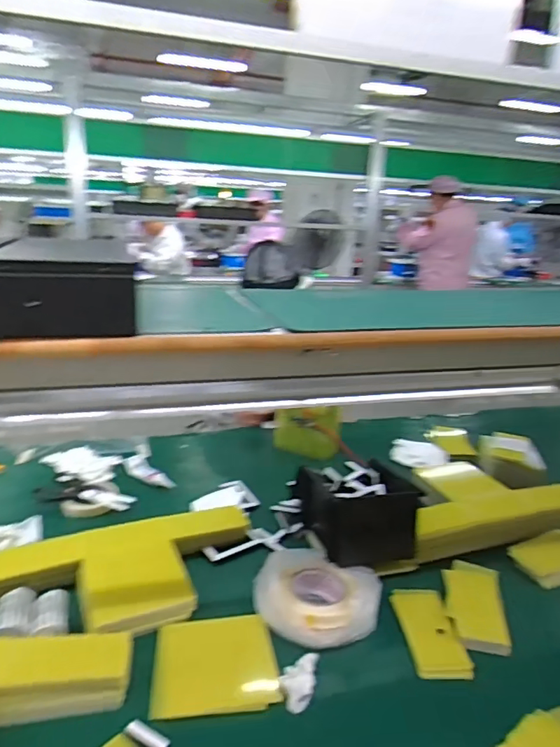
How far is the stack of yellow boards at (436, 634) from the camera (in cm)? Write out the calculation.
Endpoints: (415, 590), (449, 680)
Physical size ~ 14.0 cm
Apparent size = sqrt((449 - 415)**2 + (680 - 590)**2) = 96 px
Focal length ~ 520 px
Depth = focal length * physical size / apparent size = 520 * 14.0 / 96 = 75.8 cm
